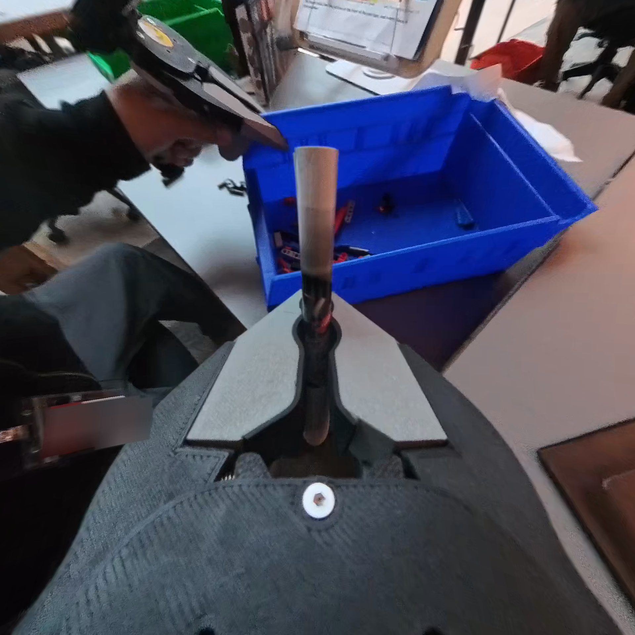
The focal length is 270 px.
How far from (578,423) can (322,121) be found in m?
0.363

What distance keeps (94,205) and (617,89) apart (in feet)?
9.802

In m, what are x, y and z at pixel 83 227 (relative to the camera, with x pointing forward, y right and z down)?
(1.475, -1.294, -0.501)

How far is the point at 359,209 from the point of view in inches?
14.54

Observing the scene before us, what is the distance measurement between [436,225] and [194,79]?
30.3 cm

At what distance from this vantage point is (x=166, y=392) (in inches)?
18.11

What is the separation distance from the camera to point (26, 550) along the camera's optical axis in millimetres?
252

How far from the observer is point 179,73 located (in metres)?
0.233

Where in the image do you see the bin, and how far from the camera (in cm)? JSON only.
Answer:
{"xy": [498, 165], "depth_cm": 29.4}

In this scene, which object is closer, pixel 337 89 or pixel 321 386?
pixel 321 386

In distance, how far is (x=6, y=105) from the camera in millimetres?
249

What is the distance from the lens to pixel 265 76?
52.7 centimetres

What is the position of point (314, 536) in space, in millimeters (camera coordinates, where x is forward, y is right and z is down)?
(45, 0, 37)

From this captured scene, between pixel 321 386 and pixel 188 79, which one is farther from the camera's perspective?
pixel 188 79

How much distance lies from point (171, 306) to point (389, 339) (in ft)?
2.253

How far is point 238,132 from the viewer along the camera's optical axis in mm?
278

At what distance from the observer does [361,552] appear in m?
0.043

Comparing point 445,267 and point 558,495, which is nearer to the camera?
point 558,495
